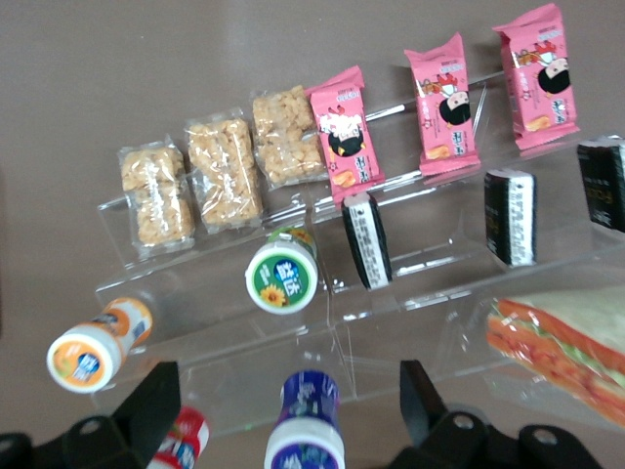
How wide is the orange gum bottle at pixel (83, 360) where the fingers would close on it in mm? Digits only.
49
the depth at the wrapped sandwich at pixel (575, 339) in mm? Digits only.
244
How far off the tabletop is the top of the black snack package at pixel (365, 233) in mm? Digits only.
143
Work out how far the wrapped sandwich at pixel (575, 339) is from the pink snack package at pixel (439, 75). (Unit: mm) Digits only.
247
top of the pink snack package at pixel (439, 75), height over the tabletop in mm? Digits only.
68
